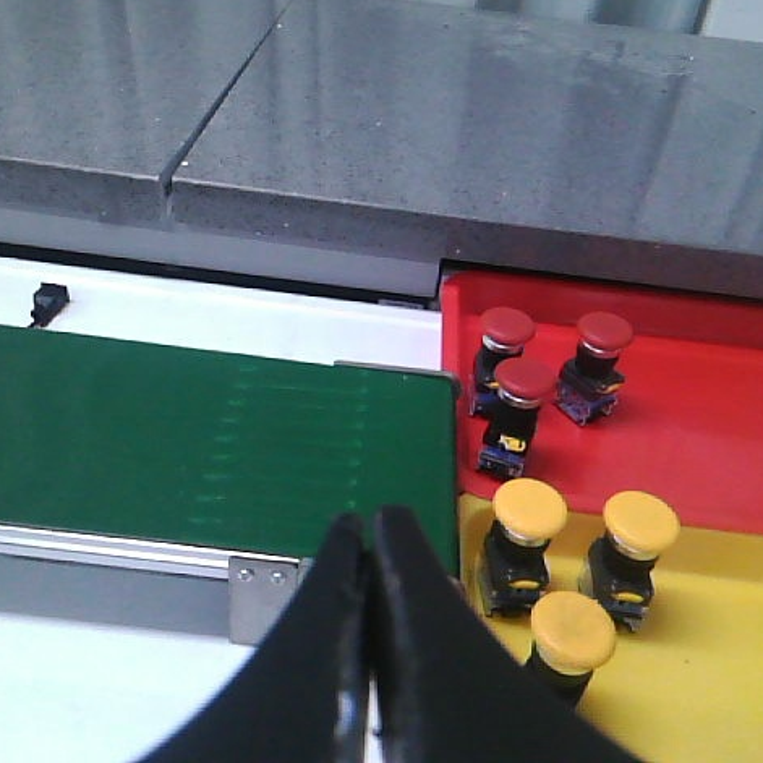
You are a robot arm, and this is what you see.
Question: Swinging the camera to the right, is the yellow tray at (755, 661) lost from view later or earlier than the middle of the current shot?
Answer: later

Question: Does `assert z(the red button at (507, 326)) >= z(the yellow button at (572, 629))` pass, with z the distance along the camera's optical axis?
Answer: yes

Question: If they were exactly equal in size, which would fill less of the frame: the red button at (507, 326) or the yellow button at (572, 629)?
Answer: the red button

